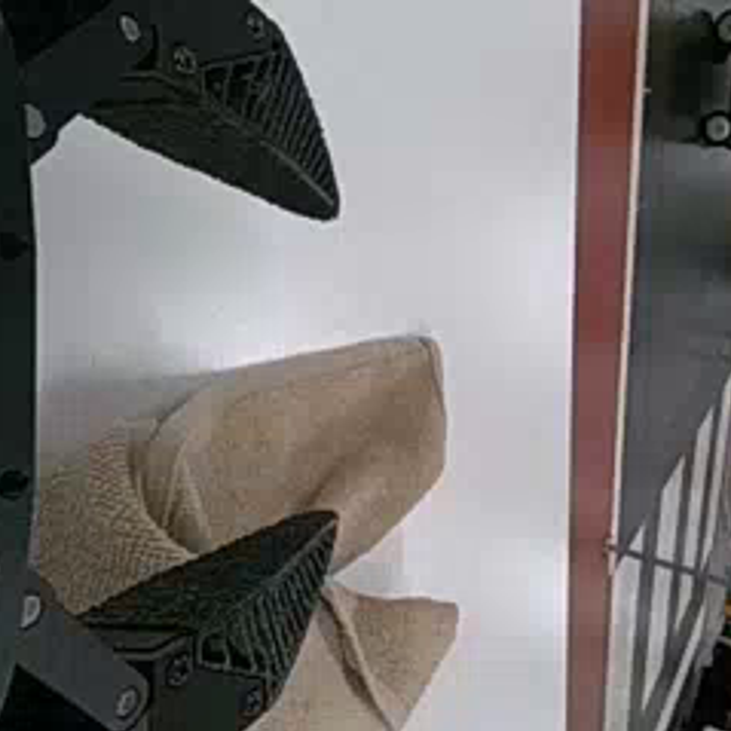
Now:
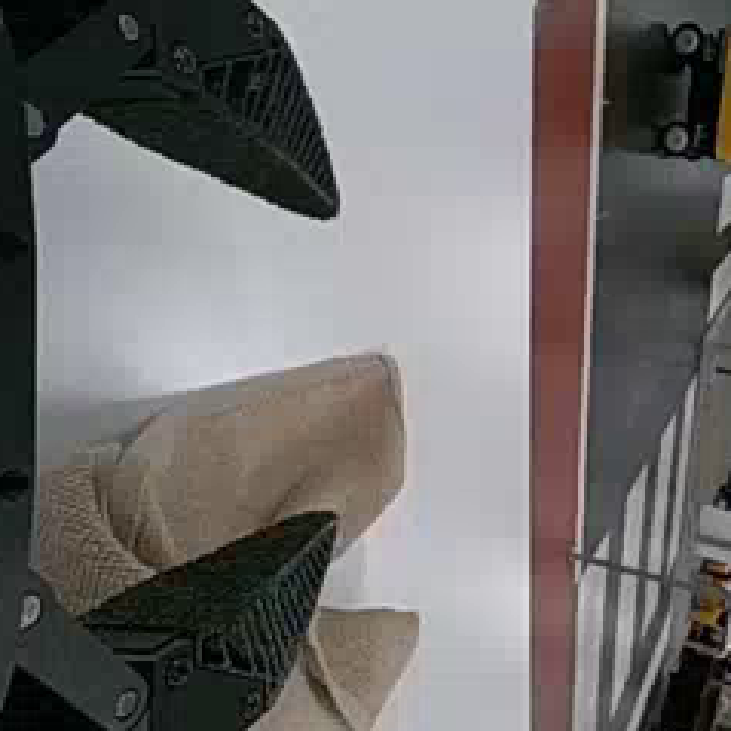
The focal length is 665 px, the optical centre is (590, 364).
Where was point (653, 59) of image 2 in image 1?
[695, 47]
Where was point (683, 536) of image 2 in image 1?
[718, 531]
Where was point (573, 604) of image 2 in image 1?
[607, 595]
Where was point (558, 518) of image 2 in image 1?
[593, 509]
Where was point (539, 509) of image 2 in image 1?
[575, 500]
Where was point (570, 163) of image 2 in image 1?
[610, 152]
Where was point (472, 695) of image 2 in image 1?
[507, 686]
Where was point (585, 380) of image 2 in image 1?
[623, 372]
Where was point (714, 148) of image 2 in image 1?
out of view
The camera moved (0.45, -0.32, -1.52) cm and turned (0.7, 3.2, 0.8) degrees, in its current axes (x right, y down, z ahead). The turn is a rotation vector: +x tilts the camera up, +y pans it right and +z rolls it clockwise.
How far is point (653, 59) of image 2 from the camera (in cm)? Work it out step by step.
In image 1: (695, 47)
Lens distortion: small
With the camera's turn undone = (695, 47) rotated by (-0.7, -3.2, -0.8) degrees = (652, 58)
Disparity in x = 652 − 653 = -1 px, too small to triangulate
Depth by eye ≈ 360.5 cm
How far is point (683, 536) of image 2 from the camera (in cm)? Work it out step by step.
In image 1: (718, 531)
Lens distortion: small
With the camera's turn undone = (718, 531) rotated by (-0.7, -3.2, -0.8) degrees = (683, 537)
Disparity in y = 537 − 536 = 1 px, too small to triangulate
Depth by eye ≈ 746.3 cm
